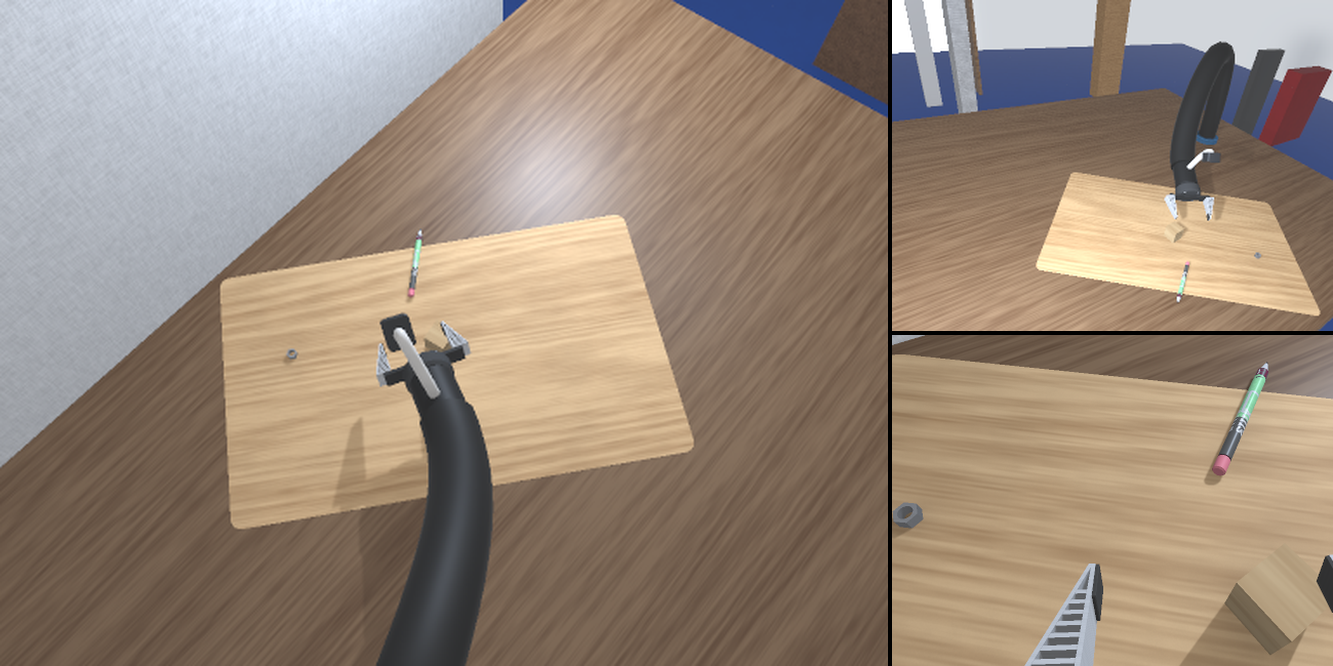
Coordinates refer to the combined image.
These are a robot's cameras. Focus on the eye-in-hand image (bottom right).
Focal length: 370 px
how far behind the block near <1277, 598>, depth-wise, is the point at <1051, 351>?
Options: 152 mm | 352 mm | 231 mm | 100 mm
152 mm
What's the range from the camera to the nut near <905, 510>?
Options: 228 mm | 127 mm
228 mm
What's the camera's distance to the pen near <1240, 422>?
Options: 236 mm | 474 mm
236 mm
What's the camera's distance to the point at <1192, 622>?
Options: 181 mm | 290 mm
181 mm
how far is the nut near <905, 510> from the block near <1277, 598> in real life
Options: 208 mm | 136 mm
208 mm
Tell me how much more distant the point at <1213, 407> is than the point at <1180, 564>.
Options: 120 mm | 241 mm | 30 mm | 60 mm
60 mm
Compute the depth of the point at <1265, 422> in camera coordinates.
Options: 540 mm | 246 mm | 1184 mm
246 mm
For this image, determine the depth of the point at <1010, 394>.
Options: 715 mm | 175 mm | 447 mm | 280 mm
280 mm
